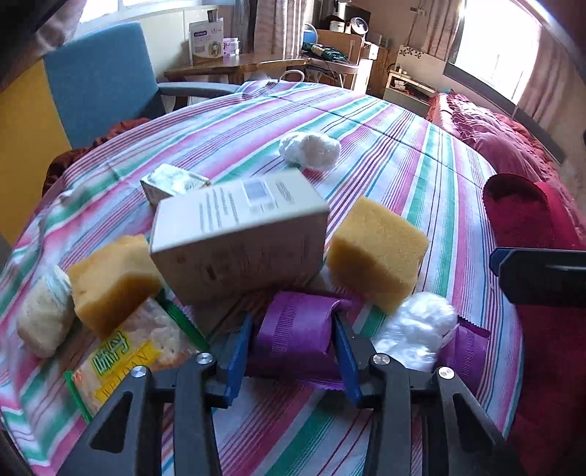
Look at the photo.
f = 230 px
Prompt: What's the depth to the spot at (426, 379)? Measure in millimetres. Roughly is fine. Answer in a sentence.
Response: The camera sees the spot at (426, 379) at a depth of 63 mm.

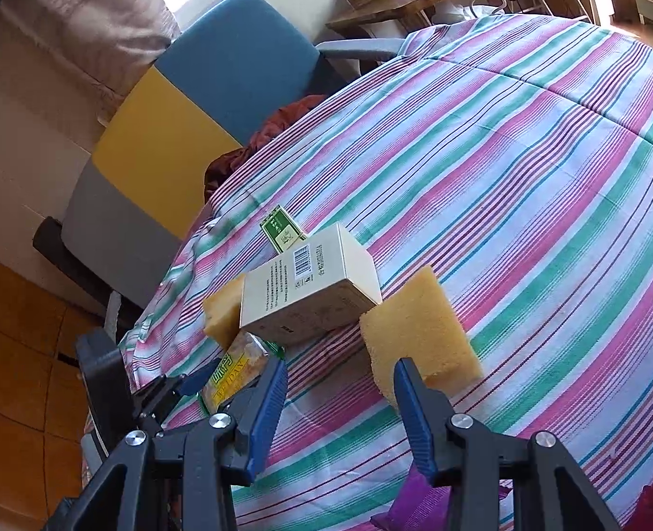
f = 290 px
Prompt: What's the depth to the spot at (282, 496)? Measure in millimetres. Roughly is fine. Answer in a sentence.
Response: The camera sees the spot at (282, 496) at a depth of 172 mm.

